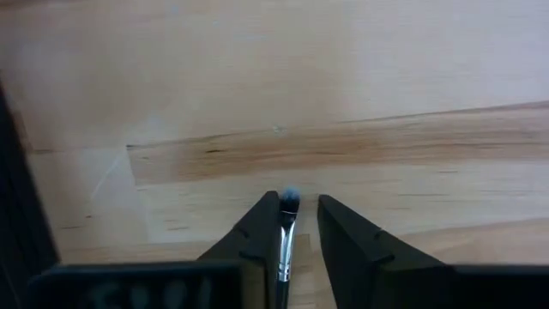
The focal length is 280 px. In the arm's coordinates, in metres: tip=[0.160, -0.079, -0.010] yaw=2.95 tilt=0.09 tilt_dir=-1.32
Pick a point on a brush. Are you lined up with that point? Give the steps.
Brush: pixel (290, 197)
Where the gripper would land: (302, 205)
Error right in the image ≈ -0.005 m
Error up in the image ≈ 0.003 m
Image right, in the arm's axes = (cos(yaw), sin(yaw)) = (cos(2.95), sin(2.95)) = (-0.982, 0.190)
Image up, in the arm's axes = (-sin(yaw), cos(yaw)) = (-0.190, -0.982)
Move = error right · image right + error up · image up = -0.005 · (-0.982, 0.190) + 0.003 · (-0.190, -0.982) = (0.004, -0.004) m
Target = tip + move = (0.160, -0.079) + (0.004, -0.004) = (0.164, -0.083) m
Length of the move = √(0.004² + (-0.004)²) = 0.006 m
Lined up (within 0.02 m)? 0.006 < 0.02, so yes
